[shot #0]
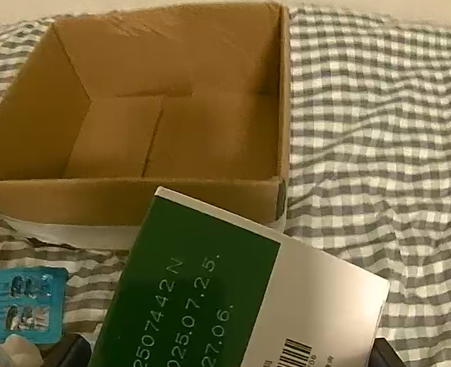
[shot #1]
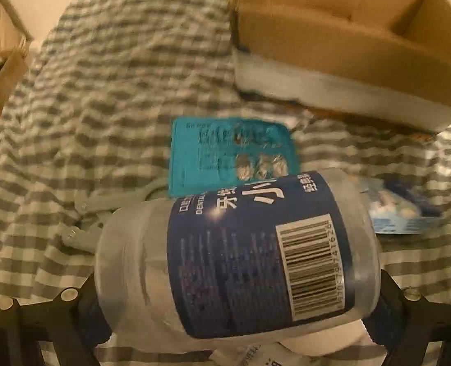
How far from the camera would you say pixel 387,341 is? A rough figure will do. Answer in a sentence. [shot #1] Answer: The camera is 6 cm from pixel 387,341.
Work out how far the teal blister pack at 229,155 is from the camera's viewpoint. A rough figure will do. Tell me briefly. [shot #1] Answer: Roughly 18 cm.
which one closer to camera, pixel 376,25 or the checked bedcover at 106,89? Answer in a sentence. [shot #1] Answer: Pretty sure it's the checked bedcover at 106,89.
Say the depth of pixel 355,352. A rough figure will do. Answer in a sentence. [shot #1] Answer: Pixel 355,352 sits about 11 cm away.
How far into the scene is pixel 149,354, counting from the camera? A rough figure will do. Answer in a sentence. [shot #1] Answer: The depth is 11 cm.
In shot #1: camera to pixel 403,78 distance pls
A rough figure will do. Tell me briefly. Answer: 13 cm.
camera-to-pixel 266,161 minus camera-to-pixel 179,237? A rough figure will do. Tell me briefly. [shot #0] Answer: Roughly 24 cm farther from the camera.
